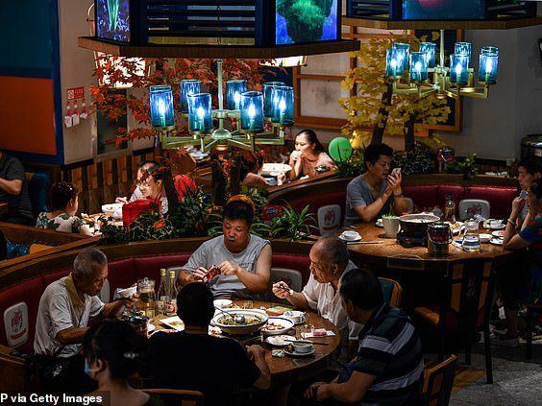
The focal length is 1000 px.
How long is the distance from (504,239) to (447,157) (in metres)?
2.19

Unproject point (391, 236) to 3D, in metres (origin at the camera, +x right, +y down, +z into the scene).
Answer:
(0.89, 0.25, 7.41)

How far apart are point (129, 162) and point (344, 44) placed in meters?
6.21

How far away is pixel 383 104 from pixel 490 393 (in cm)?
411

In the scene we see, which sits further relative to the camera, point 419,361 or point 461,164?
point 461,164

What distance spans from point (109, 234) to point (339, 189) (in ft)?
9.32

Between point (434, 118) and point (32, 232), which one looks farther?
point (434, 118)

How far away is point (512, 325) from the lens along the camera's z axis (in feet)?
24.1

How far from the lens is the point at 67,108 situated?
10.2m

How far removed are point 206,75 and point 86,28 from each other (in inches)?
131

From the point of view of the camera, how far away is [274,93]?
18.8 ft

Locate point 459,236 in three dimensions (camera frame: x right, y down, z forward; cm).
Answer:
(141, 25, 748)

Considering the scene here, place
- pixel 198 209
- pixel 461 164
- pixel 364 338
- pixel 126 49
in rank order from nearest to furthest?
pixel 364 338, pixel 126 49, pixel 198 209, pixel 461 164

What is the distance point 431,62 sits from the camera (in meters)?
8.26

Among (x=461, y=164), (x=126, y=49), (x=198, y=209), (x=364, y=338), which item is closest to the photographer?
(x=364, y=338)

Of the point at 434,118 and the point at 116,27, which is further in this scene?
the point at 434,118

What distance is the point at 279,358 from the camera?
4859mm

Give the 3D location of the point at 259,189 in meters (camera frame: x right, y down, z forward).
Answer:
(-0.08, -0.10, 7.38)

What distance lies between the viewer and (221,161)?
7567mm

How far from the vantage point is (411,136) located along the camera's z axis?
9.91 m

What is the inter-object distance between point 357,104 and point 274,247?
3.73m

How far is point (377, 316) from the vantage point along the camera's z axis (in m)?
4.30

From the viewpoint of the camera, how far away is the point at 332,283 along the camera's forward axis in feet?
17.9
